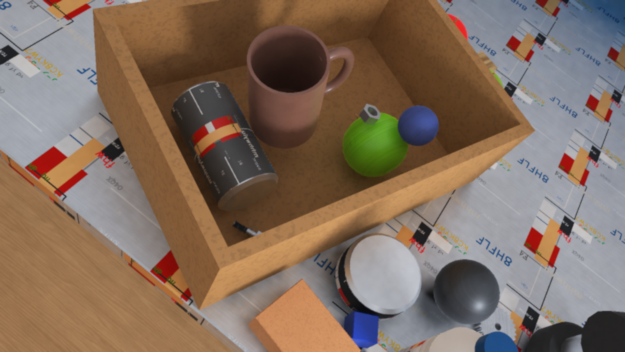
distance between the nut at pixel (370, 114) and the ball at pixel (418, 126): 5.1 cm
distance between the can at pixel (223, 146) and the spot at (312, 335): 19.4 cm
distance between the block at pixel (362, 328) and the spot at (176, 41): 34.1 cm
